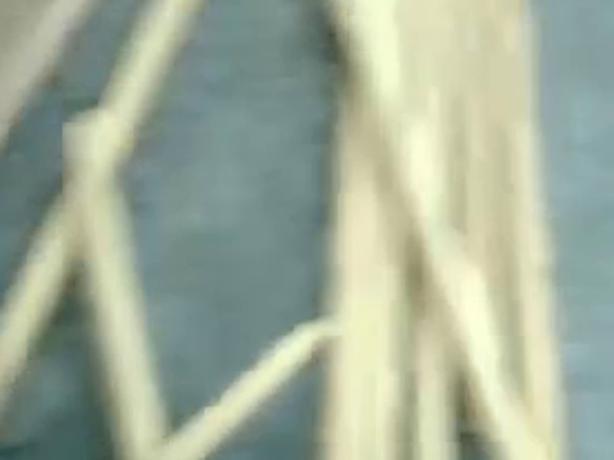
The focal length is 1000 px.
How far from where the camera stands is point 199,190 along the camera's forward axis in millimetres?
190

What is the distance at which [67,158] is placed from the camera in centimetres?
19.1

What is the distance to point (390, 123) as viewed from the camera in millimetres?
197

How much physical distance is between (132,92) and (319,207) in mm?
40

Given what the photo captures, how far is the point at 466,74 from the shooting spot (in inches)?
8.07

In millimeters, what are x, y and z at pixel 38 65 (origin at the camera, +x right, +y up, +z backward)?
(-47, 29, -197)

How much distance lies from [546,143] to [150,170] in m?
0.076

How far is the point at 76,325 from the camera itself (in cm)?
18.0

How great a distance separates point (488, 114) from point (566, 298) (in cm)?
4.2

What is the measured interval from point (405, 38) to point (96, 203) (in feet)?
0.225

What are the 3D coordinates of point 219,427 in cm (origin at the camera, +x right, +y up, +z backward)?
(-1.5, -3.3, -16.8)

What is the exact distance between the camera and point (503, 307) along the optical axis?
181mm

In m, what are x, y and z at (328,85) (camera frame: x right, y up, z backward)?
(0.004, 0.028, -0.202)

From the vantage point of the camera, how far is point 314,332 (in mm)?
177

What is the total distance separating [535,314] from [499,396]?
0.067ft

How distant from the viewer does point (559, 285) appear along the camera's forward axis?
0.184 meters

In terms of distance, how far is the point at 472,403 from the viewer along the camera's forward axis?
0.172m

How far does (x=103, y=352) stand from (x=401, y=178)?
6.2 centimetres
